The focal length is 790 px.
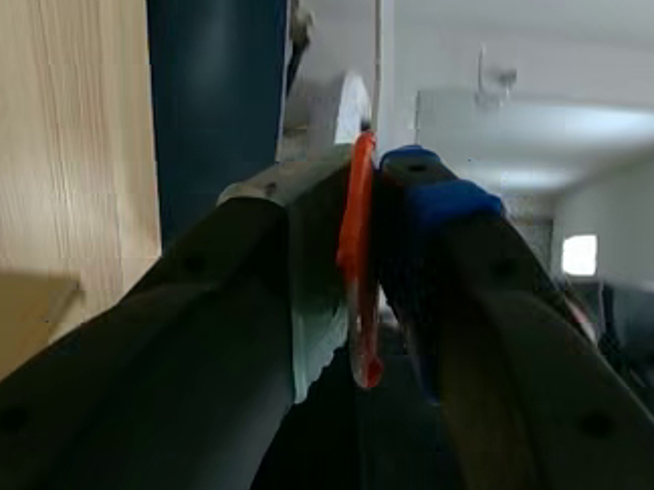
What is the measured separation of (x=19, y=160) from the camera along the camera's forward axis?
38.2cm

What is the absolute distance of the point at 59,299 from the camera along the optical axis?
7.64 inches

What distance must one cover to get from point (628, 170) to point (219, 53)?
2.676 metres

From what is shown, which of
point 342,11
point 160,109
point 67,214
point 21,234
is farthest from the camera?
point 342,11

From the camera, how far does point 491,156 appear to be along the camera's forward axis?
301.3 cm

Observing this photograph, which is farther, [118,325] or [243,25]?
[243,25]

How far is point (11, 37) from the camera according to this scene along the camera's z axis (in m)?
0.359

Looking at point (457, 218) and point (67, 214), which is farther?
point (67, 214)

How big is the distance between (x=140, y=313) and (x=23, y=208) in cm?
33.6

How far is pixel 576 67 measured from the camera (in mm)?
2679

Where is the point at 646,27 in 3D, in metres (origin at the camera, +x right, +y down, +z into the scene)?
(1.054, -0.718, 2.443)

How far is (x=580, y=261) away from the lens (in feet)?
10.372

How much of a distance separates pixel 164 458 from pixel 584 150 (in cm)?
299.2

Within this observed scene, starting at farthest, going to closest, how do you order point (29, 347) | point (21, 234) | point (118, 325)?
point (21, 234), point (29, 347), point (118, 325)

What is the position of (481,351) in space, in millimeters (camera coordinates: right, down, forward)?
(17, 11, 85)

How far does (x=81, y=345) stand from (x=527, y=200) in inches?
129.46

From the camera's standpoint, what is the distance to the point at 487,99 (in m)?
2.705

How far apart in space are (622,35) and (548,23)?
0.878 ft

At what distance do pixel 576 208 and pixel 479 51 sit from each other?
0.893 m

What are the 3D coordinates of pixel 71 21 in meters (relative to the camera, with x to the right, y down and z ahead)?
(-0.129, -0.114, 0.413)

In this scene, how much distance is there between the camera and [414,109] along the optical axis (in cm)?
281.3

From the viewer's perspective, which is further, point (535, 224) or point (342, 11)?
point (535, 224)

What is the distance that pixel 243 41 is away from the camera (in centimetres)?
59.3
